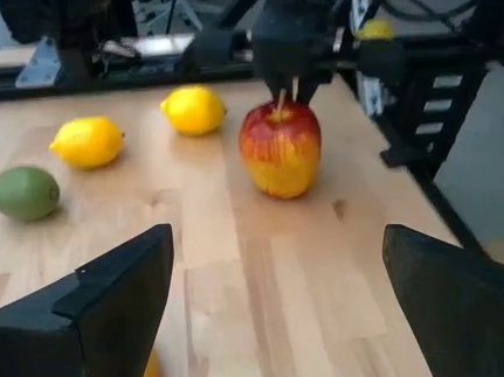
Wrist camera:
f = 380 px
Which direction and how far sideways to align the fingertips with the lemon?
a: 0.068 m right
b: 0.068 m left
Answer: b
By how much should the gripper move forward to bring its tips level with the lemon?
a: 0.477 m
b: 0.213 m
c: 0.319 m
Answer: c
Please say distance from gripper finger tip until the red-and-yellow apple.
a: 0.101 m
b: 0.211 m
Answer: b
